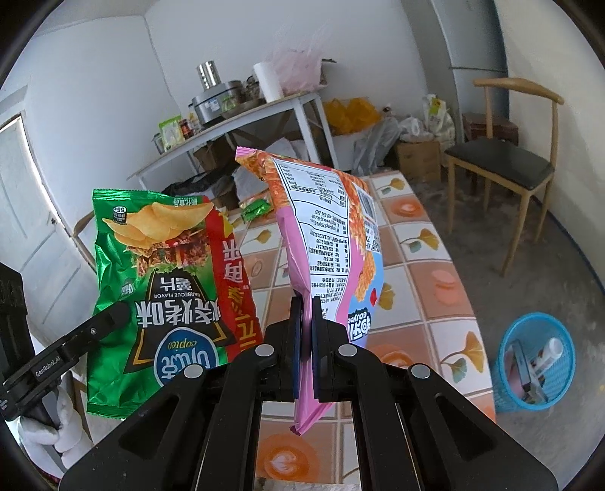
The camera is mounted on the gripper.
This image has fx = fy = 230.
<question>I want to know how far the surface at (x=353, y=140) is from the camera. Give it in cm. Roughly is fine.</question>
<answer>146</answer>
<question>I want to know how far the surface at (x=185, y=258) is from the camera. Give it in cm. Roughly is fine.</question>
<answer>18</answer>
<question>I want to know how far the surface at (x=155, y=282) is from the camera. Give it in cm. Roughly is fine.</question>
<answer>16</answer>
